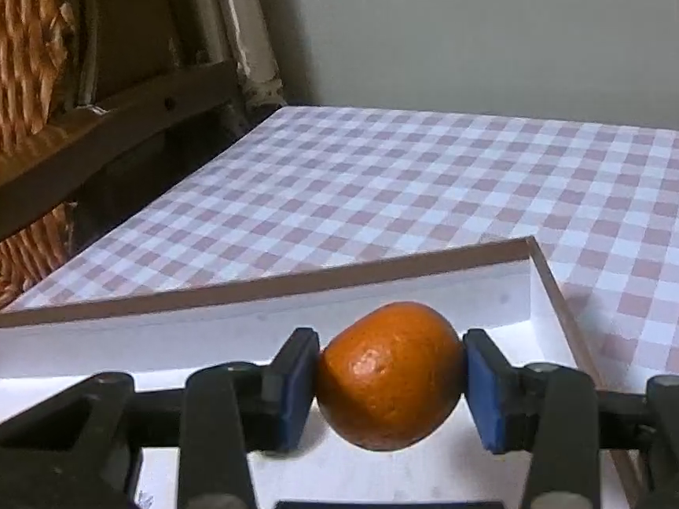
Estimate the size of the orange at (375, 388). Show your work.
Real size ~ 3.5 cm
Endpoints: (327, 420), (457, 336)
Apparent size = sqrt((457 - 327)**2 + (420 - 336)**2) = 155 px
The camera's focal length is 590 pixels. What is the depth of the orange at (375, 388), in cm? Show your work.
Distance = focal length * real size / apparent size = 590 * 3.5 / 155 = 13.3 cm
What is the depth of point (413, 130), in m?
0.49
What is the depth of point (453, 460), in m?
0.20
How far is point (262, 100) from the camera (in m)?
0.62
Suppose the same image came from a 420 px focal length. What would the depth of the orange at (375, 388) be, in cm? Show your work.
Distance = focal length * real size / apparent size = 420 * 3.5 / 155 = 9.5 cm
